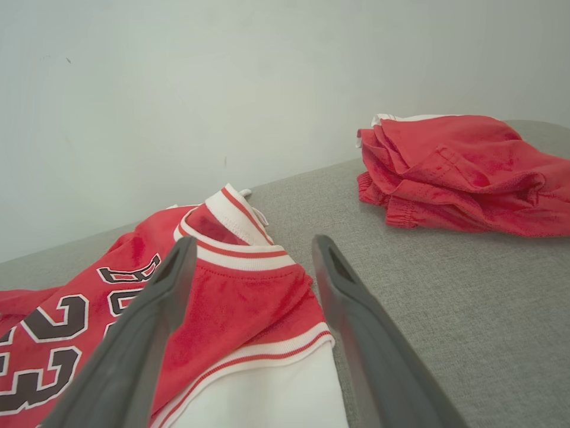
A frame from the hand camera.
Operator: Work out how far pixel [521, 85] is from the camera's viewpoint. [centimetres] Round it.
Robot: around 49 cm
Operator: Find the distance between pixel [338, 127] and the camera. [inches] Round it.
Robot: around 20 in
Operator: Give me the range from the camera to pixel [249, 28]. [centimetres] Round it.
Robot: around 42 cm
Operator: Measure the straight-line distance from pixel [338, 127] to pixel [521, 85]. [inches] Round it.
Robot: around 12 in
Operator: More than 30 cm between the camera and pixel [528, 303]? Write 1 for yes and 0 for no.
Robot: 0
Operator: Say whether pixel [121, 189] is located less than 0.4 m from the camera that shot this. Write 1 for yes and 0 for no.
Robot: 0
